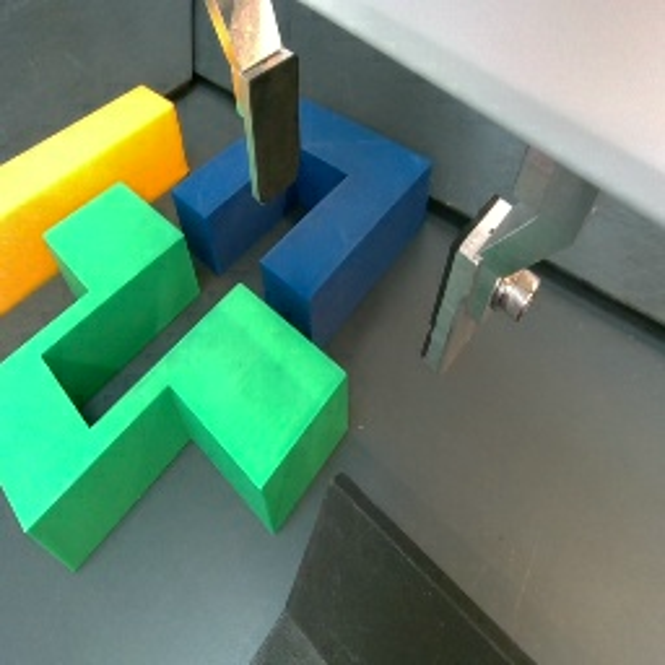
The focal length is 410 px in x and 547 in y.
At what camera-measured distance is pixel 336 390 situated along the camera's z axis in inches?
5.87

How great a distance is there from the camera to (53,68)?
280 mm

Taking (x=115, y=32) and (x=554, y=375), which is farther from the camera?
(x=115, y=32)

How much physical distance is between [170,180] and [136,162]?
0.026m

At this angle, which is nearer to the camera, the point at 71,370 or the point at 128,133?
the point at 71,370

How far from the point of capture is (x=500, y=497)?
15.5 centimetres

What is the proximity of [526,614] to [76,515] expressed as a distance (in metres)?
0.155

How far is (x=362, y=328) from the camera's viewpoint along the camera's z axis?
0.201 metres

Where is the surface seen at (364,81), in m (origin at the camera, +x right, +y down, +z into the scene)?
(0.026, -0.123, 0.261)

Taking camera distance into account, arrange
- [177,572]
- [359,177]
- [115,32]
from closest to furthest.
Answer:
[177,572] < [359,177] < [115,32]

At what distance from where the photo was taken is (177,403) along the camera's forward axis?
157mm

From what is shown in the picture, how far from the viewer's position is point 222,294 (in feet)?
0.713

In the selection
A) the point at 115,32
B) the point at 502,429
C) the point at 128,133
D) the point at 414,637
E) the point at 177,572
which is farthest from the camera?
the point at 115,32

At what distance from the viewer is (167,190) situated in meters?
0.270

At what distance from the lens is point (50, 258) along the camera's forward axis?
0.227 meters

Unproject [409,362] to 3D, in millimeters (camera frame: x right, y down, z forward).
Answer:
(39, 9, 190)

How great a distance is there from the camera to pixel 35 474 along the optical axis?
0.135m

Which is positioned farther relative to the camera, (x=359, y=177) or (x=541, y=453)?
(x=359, y=177)

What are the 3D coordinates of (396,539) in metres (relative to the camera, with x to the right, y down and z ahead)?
(0.020, 0.043, 0.113)

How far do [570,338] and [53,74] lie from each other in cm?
34.7

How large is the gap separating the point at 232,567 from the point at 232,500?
0.78 inches

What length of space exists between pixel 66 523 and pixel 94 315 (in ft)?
0.219

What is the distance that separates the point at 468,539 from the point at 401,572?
5.0 cm
